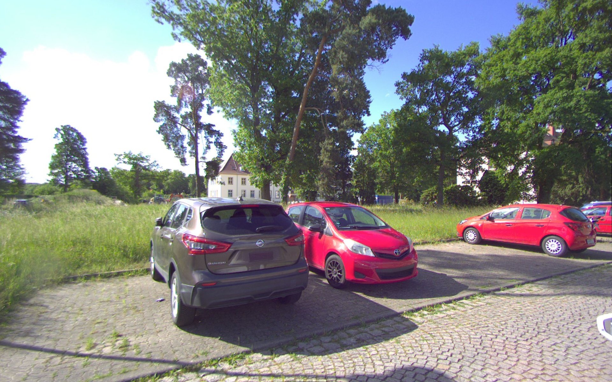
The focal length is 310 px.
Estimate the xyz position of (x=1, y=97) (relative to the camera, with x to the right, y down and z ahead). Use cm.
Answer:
(-3222, -968, 3297)

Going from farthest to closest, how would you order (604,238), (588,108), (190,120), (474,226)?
1. (190,120)
2. (588,108)
3. (604,238)
4. (474,226)

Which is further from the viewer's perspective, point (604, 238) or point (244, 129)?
point (244, 129)

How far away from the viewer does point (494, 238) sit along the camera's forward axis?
11952 mm

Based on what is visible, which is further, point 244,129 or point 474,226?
point 244,129

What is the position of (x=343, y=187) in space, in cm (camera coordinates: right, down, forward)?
(661, -105, 5909)

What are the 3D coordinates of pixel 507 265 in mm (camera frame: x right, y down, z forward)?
(4750, 1648, 7498)

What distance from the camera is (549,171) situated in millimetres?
32422

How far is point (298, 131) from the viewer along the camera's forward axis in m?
30.5

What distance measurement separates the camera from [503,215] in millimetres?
10658

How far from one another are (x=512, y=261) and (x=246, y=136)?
26.2 meters

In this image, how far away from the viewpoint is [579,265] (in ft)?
25.1

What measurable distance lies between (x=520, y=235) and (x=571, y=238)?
4.30ft

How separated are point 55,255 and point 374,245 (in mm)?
6625

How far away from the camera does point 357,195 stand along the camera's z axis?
189 feet

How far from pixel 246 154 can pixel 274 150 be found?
3614 mm

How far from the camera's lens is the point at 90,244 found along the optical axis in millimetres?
7601

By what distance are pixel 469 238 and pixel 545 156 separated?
29.1 meters

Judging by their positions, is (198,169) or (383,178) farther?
(383,178)

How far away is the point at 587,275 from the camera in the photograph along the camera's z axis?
6.46m

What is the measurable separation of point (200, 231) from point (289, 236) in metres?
1.15

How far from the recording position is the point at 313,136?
28418 mm

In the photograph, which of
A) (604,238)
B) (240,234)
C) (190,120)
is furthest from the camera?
(190,120)
